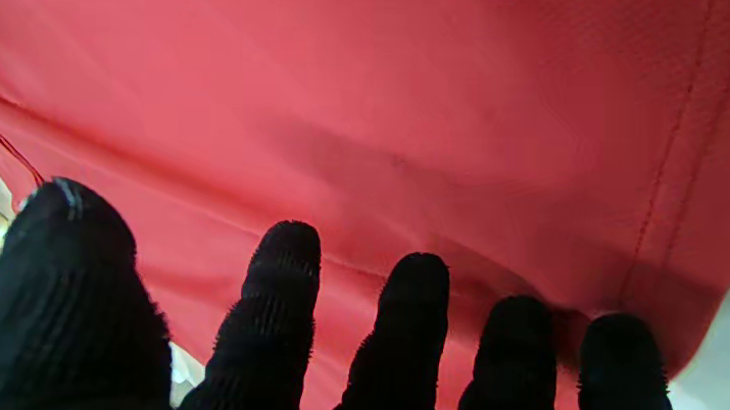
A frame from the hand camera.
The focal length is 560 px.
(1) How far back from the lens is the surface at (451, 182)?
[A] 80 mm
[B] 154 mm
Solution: B
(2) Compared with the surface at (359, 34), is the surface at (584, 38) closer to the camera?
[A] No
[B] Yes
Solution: B
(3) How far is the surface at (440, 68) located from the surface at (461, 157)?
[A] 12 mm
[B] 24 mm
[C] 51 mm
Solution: B
